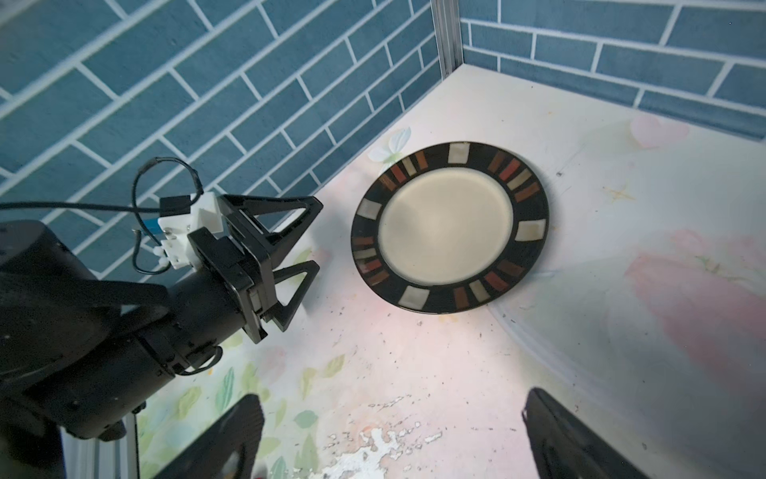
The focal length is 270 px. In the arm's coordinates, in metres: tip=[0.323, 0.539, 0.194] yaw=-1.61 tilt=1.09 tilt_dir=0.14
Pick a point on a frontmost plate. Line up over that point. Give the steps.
Frontmost plate: pixel (456, 296)
Going straight down, the gripper lands at: (451, 430)
Gap right in the image ≈ 0.022 m
Gap up in the image ≈ 0.104 m
Image right, in the arm's axes = (cos(yaw), sin(yaw)) = (cos(-1.61), sin(-1.61)) = (-0.039, -0.999)
Image up, in the arm's axes = (-sin(yaw), cos(yaw)) = (0.999, -0.039)
Move = gap right × image right + gap up × image up = 0.022 × (-0.039, -0.999) + 0.104 × (0.999, -0.039) = (0.103, -0.026) m
New position = tip + move = (0.323, 0.539) + (0.103, -0.026) = (0.426, 0.513) m
Distance to move = √(0.103² + (-0.026)²) = 0.106 m
Lined up already (within 0.02 m)? 0.106 ≥ 0.02, so no
